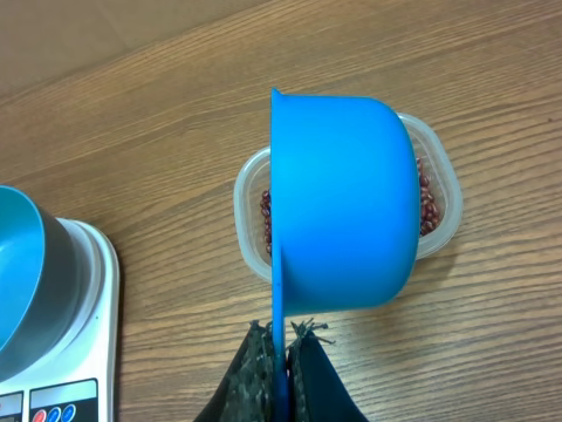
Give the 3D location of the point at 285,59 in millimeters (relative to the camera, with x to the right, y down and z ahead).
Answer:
(5, -178, 443)

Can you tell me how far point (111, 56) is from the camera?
532 mm

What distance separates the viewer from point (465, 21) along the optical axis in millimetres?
395

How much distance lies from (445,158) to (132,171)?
1.086 feet

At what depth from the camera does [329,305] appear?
104 millimetres

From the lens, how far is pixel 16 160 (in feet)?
1.63

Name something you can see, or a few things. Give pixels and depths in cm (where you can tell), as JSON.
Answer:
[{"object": "white scale", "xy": [86, 341], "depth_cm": 33.5}, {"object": "blue scoop", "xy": [342, 199], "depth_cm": 9.3}, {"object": "clear tub", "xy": [446, 194]}]

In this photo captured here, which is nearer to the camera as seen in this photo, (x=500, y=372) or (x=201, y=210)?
(x=500, y=372)

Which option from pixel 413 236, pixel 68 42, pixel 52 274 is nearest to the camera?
pixel 413 236

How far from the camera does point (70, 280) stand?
0.32 metres

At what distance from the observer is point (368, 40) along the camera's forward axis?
16.56 inches

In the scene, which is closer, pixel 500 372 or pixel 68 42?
pixel 500 372

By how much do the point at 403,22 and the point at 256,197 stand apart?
0.897ft

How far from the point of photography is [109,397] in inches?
12.50

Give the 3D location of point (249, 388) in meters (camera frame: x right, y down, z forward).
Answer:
(-0.005, 0.029, 0.063)

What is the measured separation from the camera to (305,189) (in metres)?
0.09

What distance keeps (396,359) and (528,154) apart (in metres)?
0.21

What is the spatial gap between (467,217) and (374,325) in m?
0.12
